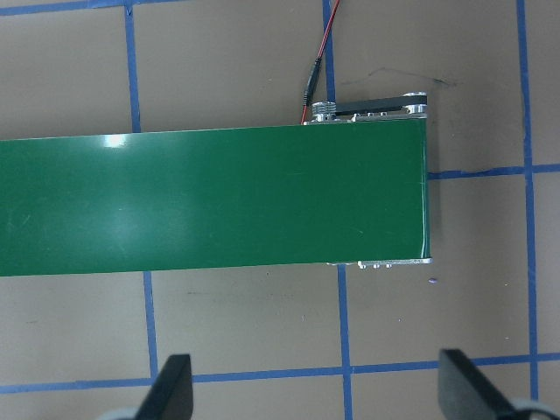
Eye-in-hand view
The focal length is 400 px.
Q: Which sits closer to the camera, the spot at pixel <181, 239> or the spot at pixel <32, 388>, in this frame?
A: The spot at pixel <181, 239>
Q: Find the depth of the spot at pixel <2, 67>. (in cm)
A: About 49.7 cm
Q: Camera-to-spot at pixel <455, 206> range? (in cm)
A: About 50.2 cm
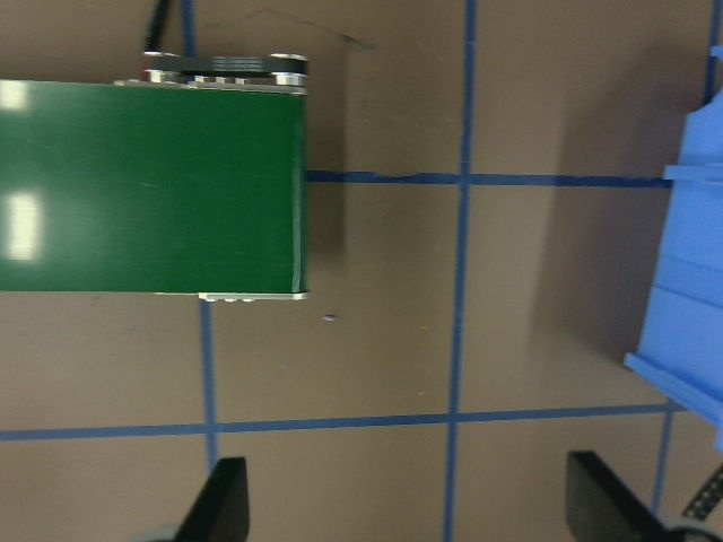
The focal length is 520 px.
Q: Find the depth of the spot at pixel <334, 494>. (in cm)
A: About 53.3 cm
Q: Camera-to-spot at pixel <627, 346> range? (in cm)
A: About 53.9 cm
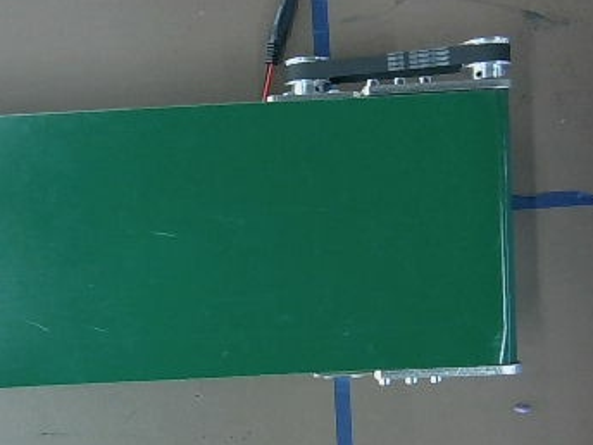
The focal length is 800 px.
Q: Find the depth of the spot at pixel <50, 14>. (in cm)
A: About 49.4 cm
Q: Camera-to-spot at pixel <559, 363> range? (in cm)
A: About 51.8 cm
